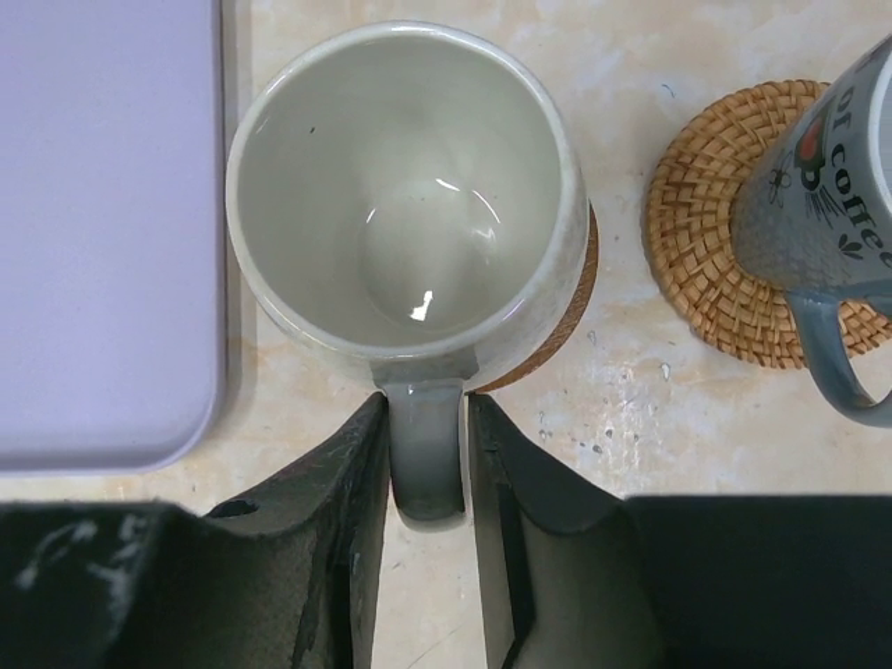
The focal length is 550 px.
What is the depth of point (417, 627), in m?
0.206
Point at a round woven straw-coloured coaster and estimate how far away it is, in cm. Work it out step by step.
Position in the image: (739, 314)
Edges: (719, 348), (740, 91)
Span in pixels = sqrt((740 - 719)**2 + (348 - 91)**2) = 258 px
Actual span ~ 9.7 cm
Depth = focal length * actual span / span in pixels = 550 * 9.7 / 258 = 20.7 cm
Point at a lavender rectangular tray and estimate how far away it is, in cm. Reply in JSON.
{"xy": [113, 344], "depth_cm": 21.9}
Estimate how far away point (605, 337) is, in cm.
20.7
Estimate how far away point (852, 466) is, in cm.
19.7
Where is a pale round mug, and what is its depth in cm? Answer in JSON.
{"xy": [407, 202], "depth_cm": 17.0}
